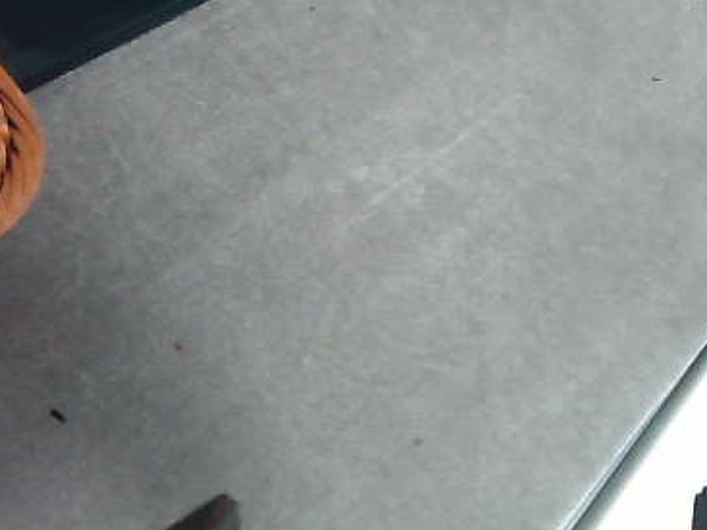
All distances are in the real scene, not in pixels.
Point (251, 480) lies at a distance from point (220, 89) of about 0.153 m.
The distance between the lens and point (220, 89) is 0.356 m.
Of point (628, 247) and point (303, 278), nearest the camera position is point (303, 278).
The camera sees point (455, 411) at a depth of 0.333 m.
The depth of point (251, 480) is 0.301 m.
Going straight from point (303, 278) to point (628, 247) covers 0.156 m.
